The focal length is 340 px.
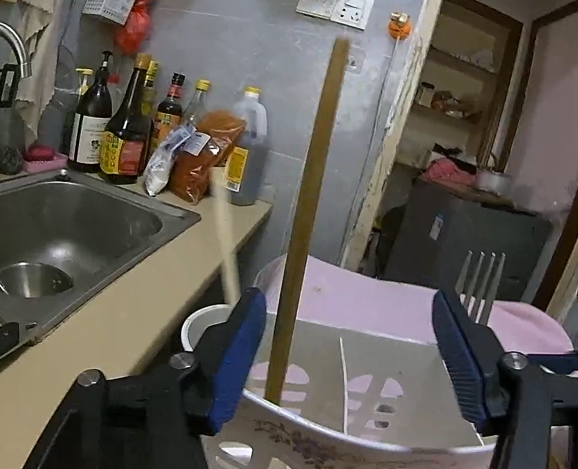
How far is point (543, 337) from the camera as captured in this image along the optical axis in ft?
1.262

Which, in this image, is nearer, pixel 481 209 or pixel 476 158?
pixel 481 209

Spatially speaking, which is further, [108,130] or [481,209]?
[481,209]

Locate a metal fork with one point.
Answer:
[481, 276]

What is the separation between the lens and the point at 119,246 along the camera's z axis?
23.01 inches

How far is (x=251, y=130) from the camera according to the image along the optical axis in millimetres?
691

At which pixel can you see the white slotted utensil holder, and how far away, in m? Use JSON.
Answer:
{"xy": [323, 447], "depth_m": 0.096}

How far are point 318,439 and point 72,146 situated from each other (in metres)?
0.754

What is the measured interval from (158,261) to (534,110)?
1909mm

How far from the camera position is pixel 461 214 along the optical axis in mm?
1100

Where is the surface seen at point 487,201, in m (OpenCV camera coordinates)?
(0.747, -0.117, 1.112)

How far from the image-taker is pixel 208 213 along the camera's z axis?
24.71 inches

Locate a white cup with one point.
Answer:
[202, 323]

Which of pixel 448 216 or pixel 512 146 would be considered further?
pixel 512 146

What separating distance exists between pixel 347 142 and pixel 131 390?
0.744 meters

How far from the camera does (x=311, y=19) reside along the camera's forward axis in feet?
2.207

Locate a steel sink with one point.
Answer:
[47, 232]

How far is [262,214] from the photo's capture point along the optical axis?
722 millimetres

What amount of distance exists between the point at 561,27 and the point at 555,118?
59.3cm

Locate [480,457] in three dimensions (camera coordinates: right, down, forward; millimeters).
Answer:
(66, 86, 90)

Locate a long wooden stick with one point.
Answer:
(308,189)

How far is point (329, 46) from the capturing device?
689 millimetres
